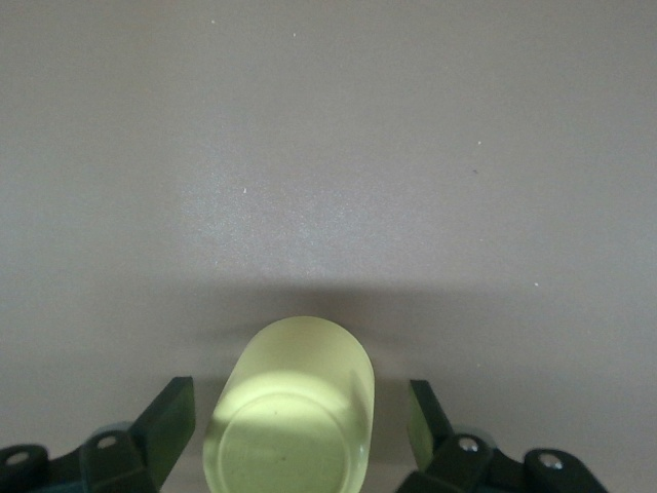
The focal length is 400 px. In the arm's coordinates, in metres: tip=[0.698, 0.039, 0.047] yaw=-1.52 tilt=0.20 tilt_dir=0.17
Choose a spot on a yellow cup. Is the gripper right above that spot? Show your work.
Yellow cup: at (291, 426)
Where the gripper would land: (304, 392)
Offset right in the picture ≈ -0.001 m
Offset up in the picture ≈ -0.001 m
Picture right, in the arm's axes = (cos(yaw), sin(yaw)) = (cos(-1.52), sin(-1.52)) = (0.051, -0.999)
Picture up, in the arm's axes = (-sin(yaw), cos(yaw)) = (0.999, 0.051)
Move = offset right * picture right + offset up * picture up = -0.001 * (0.051, -0.999) + (-0.001) * (0.999, 0.051) = (-0.001, 0.001) m
New position = tip + move = (0.698, 0.039) + (-0.001, 0.001) = (0.697, 0.040) m
Distance to move = sqrt((-0.001)^2 + 0.001^2) = 0.001 m
Lined up (within 0.02 m)? 0.001 < 0.02, so yes
